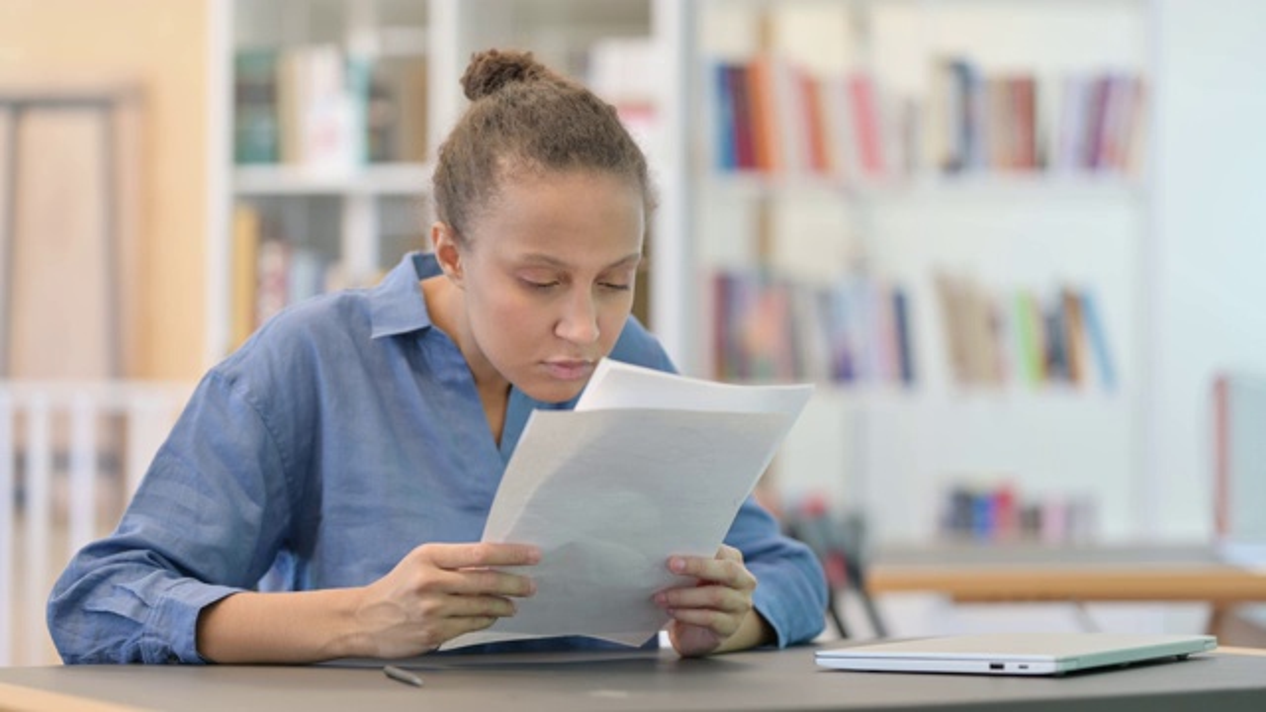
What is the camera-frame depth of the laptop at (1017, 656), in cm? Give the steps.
Edges: (819, 651), (1207, 651)
Real span across the line of sight ≈ 28.4 cm
Span in the image = 1207 − 819 = 388 px
Focal length ≈ 1920 px
Depth = focal length × real span / span in the image = 1920 × 28.4 / 388 = 140.5 cm
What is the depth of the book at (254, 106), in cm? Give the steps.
Edges: (254, 49), (257, 163)
Real span across the line of sight ≈ 25.1 cm
Span in the image = √((257 − 254)² + (163 − 49)²) = 114 px
Depth = focal length × real span / span in the image = 1920 × 25.1 / 114 = 422.7 cm
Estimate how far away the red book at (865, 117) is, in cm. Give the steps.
Edges: (859, 73), (874, 174)
Real span across the line of sight ≈ 22.2 cm
Span in the image = √((874 − 859)² + (174 − 73)²) = 102 px
Depth = focal length × real span / span in the image = 1920 × 22.2 / 102 = 417.9 cm
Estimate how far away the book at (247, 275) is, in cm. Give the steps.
Edges: (245, 202), (241, 344)
Real span across the line of sight ≈ 30.9 cm
Span in the image = √((245 − 241)² + (344 − 202)²) = 142 px
Depth = focal length × real span / span in the image = 1920 × 30.9 / 142 = 417.8 cm
